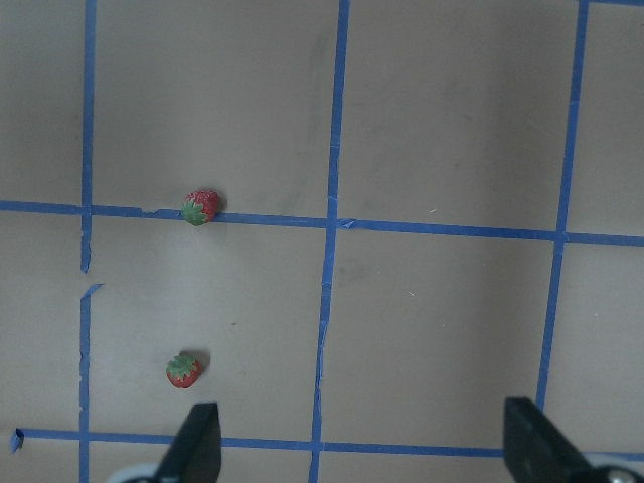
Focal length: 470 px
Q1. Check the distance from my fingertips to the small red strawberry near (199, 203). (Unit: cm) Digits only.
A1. 31.9

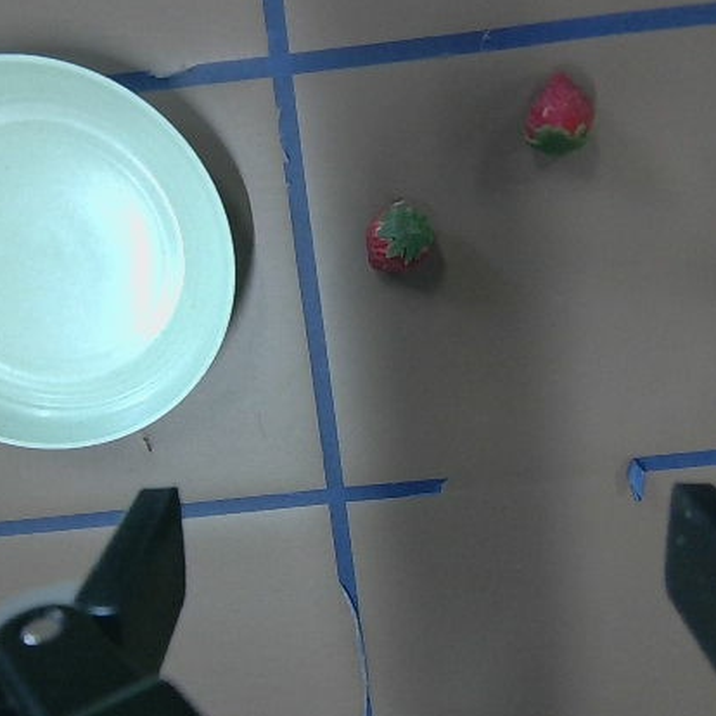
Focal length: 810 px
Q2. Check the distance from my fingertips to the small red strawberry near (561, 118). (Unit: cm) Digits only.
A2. 25.7

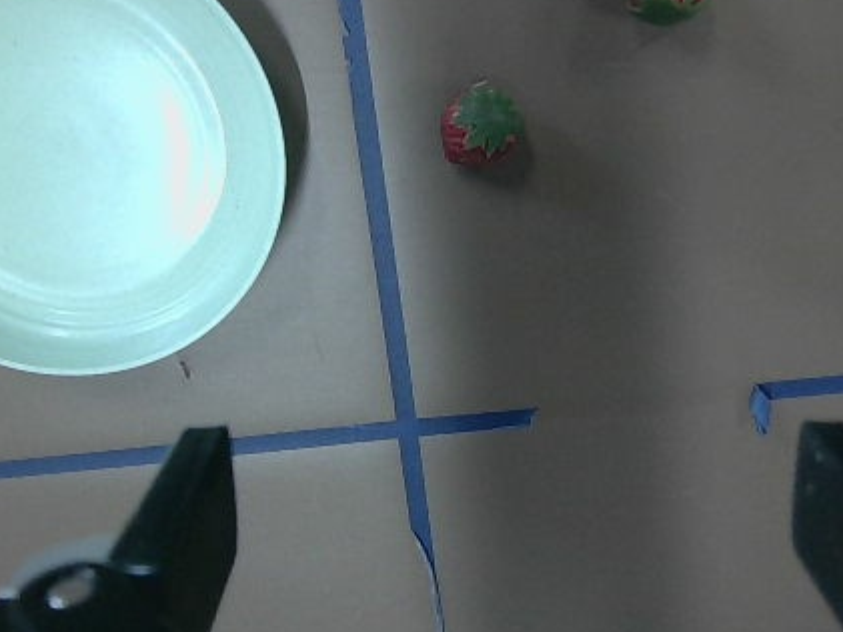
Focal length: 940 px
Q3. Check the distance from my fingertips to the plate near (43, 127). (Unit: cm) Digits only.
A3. 31.2

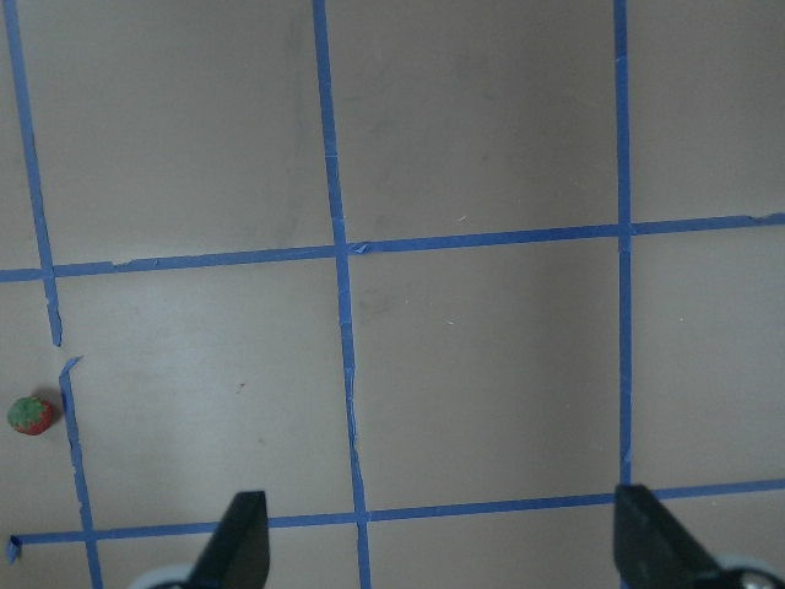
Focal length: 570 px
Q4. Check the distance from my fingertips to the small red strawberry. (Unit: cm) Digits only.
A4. 43.2

